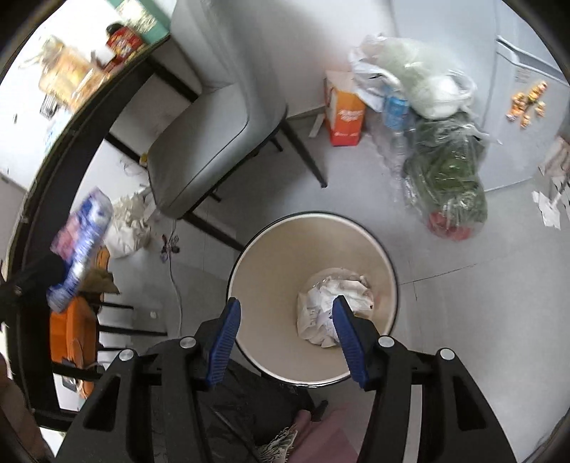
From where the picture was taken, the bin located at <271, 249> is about 14.1 inches away.
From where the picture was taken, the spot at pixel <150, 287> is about 40.6 inches away.
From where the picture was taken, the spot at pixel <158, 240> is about 44.0 inches away.
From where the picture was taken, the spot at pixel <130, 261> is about 47.0 inches away.
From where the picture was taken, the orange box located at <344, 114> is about 26.0 inches away.
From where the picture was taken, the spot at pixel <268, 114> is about 16.6 inches away.
